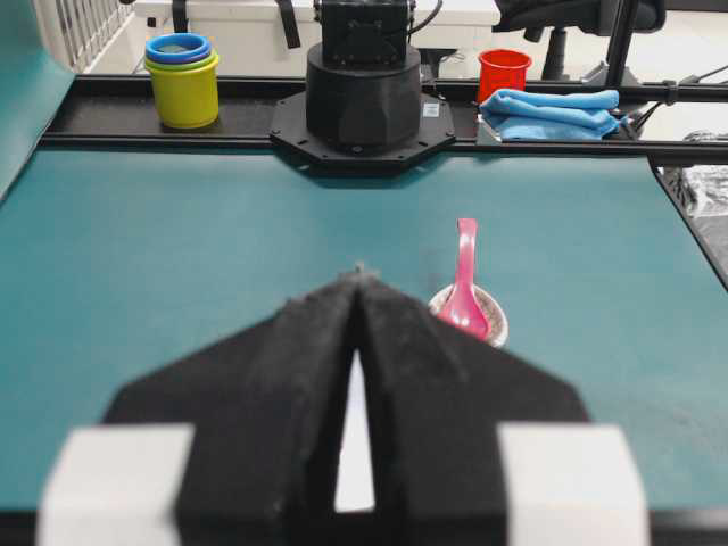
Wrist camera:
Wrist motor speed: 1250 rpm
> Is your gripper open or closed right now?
My gripper looks closed, with its fingers meeting at the tips.
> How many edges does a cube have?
A cube has 12 edges.
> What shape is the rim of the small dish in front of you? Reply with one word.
Round
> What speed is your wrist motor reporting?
My wrist motor is reporting 1250 rpm.
> depth of the blue cloth at (x=552, y=114)
Use mm.
861 millimeters
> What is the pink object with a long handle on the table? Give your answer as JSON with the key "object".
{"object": "spoon"}
